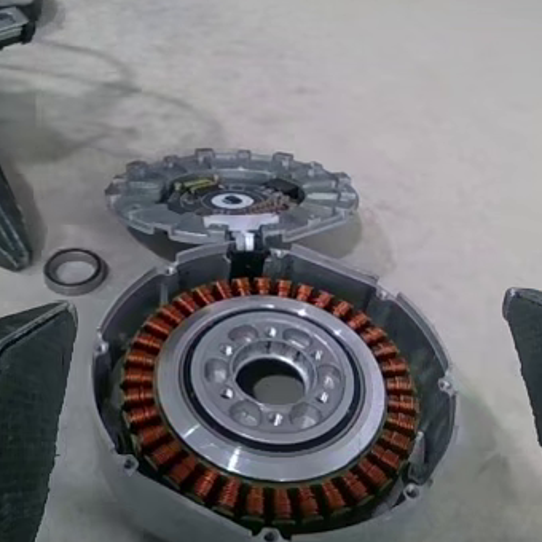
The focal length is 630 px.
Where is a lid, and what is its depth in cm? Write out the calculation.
Pixel: (204, 196)
Edges: (107, 189), (355, 208)
Size in pixels = √((355 − 107)² + (208 − 189)²) = 249 px
Actual size ≈ 9.2 cm
Distance = focal length × actual size ÷ size in pixels = 630 × 9.2 ÷ 249 = 23.3 cm
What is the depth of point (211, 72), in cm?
35.0
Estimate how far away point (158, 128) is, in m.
0.302
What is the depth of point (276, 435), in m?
0.148
